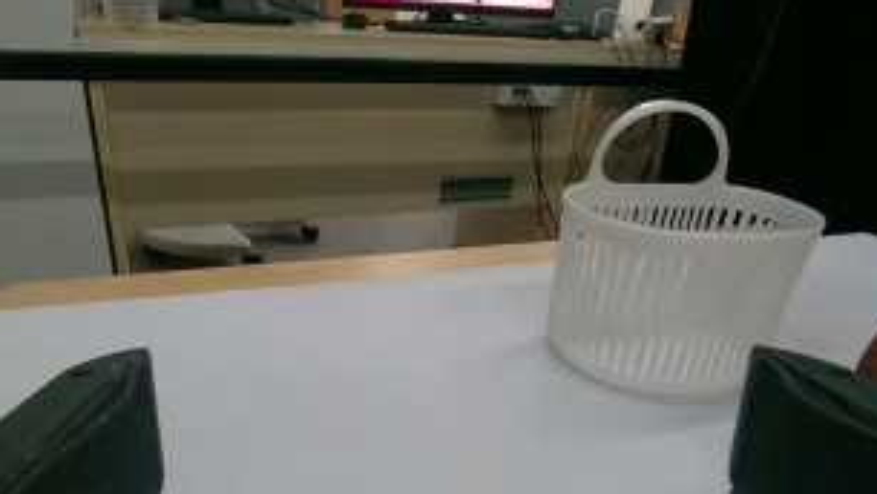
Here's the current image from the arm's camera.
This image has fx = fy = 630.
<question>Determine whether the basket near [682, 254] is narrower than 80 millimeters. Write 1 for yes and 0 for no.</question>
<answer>0</answer>
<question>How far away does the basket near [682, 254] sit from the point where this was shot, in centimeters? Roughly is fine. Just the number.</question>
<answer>30</answer>
